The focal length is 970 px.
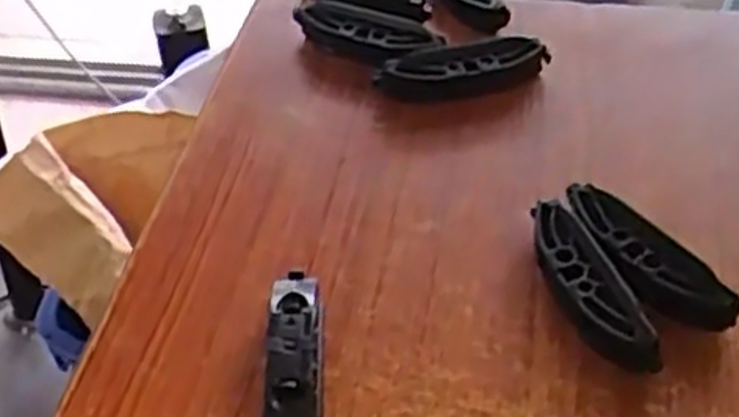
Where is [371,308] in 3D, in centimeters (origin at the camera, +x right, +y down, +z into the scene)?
(0.1, 3.6, 35.5)

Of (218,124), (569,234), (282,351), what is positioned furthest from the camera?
(218,124)

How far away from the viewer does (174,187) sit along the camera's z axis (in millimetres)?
399

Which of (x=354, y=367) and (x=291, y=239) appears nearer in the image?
(x=354, y=367)

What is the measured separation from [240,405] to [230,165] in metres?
0.112

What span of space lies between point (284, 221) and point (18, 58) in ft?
3.814

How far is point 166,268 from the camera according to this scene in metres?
0.372

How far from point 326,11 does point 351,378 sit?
20.3cm

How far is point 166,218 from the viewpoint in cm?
38.8

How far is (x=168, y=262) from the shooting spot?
0.373m

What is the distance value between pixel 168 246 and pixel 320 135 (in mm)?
86

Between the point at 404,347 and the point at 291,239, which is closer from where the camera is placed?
the point at 404,347

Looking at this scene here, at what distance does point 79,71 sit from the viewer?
140.8cm

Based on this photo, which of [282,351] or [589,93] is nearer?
[282,351]

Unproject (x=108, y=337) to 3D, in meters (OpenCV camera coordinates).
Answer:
(-0.094, 0.047, 0.352)

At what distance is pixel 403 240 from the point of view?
37.2cm

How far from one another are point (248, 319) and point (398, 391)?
6.4 cm

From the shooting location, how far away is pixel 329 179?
15.76 inches

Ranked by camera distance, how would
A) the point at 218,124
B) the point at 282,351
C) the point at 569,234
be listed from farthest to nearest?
the point at 218,124
the point at 569,234
the point at 282,351

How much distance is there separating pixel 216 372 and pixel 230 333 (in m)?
0.017

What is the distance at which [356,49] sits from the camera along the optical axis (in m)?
0.468

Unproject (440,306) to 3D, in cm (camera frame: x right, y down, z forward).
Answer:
(2.6, 3.5, 35.2)

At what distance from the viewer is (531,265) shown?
1.193ft
